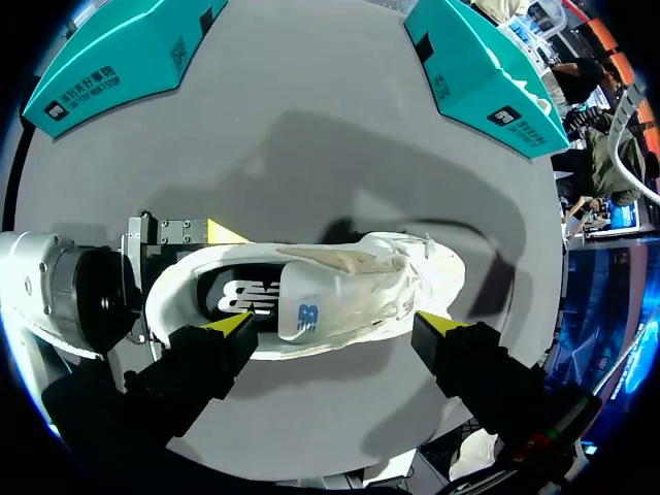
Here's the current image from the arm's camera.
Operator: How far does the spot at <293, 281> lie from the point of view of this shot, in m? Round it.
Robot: It's about 0.13 metres away.
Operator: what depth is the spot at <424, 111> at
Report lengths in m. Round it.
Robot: Depth: 0.28 metres.
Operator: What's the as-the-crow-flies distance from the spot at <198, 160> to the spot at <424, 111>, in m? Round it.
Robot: Around 0.32 metres.
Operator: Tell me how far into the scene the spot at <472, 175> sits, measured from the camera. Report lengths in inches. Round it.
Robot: Maybe 12 inches.
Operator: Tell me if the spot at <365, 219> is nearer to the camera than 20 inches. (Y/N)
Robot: Y
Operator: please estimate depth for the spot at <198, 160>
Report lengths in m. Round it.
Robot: The spot at <198, 160> sits about 0.20 metres away.
